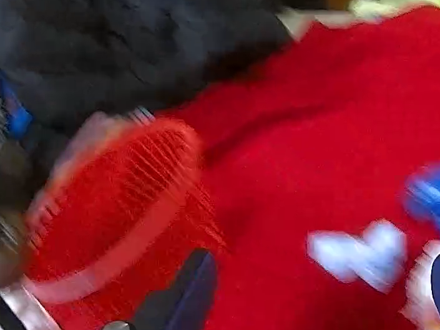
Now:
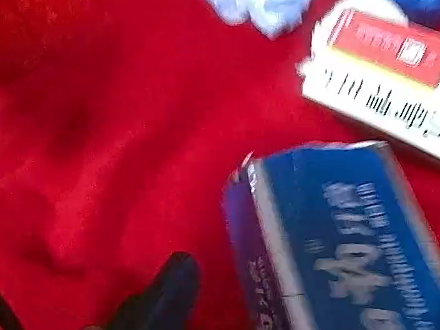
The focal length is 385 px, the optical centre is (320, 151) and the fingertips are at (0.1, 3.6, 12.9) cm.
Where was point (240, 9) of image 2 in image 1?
[347, 267]
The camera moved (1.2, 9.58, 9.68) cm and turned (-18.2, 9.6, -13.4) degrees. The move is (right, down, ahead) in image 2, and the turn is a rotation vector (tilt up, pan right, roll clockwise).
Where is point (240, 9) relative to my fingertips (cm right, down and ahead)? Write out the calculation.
In image 1: (347, 267)
Lens distortion: too large to triangulate
Depth ≈ 26.3 cm
Right of the camera ≈ -5.9 cm
Down from the camera ≈ -10.4 cm
Offset = (right, down, depth) - fingertips = (-5.9, -10.4, 26.3) - (0.1, 3.6, 12.9) = (-6.0, -14.0, 13.4) cm
Between the fingers? no
